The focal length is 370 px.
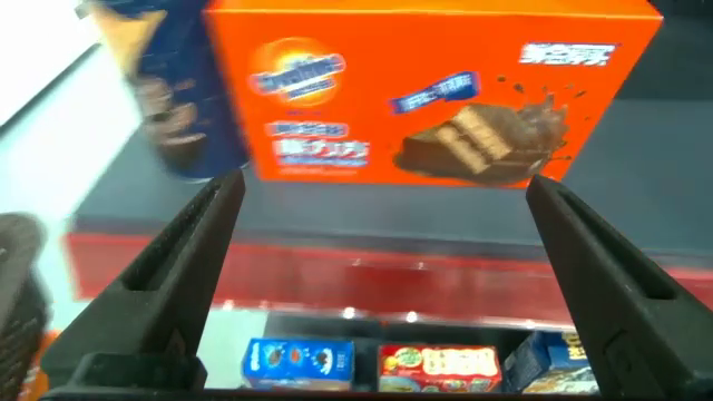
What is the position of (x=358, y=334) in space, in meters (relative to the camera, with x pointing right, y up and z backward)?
(0.003, -0.203, -0.572)

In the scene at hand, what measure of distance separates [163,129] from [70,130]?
6.096 ft

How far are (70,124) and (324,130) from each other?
1953 millimetres

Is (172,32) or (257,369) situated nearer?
(172,32)

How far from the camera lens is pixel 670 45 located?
31.9cm

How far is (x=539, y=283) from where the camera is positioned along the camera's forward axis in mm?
192

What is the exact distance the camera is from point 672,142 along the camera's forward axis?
0.800 feet

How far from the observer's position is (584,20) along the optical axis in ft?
0.467

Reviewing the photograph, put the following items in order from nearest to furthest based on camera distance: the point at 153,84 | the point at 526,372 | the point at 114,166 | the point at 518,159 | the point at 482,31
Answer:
the point at 482,31 < the point at 153,84 < the point at 518,159 < the point at 114,166 < the point at 526,372

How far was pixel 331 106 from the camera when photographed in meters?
0.183

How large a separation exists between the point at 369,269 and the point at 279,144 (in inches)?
3.32

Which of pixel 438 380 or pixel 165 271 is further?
pixel 438 380

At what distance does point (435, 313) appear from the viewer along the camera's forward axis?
0.206 metres

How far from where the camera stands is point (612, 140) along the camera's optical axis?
245mm

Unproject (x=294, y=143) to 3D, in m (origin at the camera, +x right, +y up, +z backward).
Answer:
(-0.034, 0.034, -0.202)

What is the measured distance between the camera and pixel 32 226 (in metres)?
0.276

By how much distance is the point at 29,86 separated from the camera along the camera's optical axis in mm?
1682

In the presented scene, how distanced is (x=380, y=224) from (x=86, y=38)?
2424 mm

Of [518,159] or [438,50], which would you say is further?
[518,159]

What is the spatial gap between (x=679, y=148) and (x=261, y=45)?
0.881 ft

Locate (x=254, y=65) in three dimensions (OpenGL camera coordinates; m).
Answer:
(-0.046, 0.064, -0.167)

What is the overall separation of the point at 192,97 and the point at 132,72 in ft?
0.092

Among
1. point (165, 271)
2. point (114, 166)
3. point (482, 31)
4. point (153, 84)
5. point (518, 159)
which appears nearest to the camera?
point (165, 271)
